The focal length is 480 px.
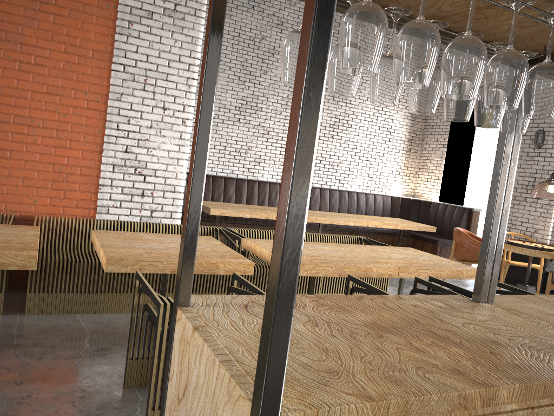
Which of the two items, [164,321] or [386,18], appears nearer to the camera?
[386,18]

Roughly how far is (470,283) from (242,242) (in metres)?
4.81

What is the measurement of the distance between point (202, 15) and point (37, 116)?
187 cm

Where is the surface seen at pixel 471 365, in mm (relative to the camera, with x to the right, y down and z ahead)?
(473, 408, 1167)

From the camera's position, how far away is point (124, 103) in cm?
463

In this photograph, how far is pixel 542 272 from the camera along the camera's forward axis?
7.61m

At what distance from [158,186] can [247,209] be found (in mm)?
2316

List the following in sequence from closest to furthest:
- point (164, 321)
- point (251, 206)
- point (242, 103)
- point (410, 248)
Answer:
point (164, 321), point (410, 248), point (251, 206), point (242, 103)

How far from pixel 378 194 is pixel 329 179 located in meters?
1.08

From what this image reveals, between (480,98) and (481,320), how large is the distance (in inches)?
28.8

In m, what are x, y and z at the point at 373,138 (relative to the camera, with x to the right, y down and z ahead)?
(2.05, -1.27, 10.26)

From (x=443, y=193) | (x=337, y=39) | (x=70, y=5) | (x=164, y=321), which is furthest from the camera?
(x=443, y=193)

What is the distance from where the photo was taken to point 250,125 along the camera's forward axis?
29.6ft

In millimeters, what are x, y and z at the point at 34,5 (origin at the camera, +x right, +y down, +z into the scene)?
(-2141, -1700, 4242)

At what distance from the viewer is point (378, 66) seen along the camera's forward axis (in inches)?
53.8

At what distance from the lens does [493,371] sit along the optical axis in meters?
1.15

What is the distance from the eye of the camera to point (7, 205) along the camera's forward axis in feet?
14.2

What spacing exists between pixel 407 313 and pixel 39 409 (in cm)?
211

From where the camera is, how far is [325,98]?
965 centimetres

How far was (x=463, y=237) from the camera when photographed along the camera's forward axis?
676 cm

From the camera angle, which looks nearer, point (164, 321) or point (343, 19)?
point (343, 19)

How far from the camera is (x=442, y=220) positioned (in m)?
9.43
